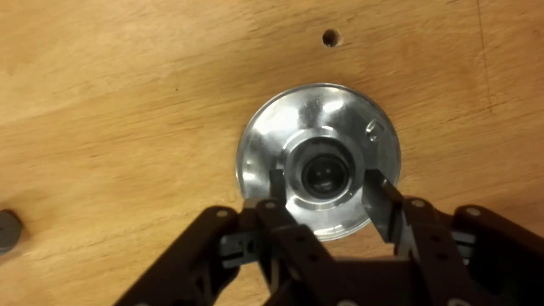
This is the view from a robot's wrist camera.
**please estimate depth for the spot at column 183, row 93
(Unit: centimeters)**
18.0 cm

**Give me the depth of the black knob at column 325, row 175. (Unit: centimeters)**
16.2 cm

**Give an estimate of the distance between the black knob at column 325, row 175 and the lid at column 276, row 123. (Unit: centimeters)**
3.9 cm

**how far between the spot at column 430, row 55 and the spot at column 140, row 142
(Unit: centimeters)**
17.5 cm

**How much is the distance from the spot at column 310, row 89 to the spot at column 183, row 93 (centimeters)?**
7.3 cm

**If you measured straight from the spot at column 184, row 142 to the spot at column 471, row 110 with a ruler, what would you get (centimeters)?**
17.0 cm

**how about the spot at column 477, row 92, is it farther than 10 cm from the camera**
Yes

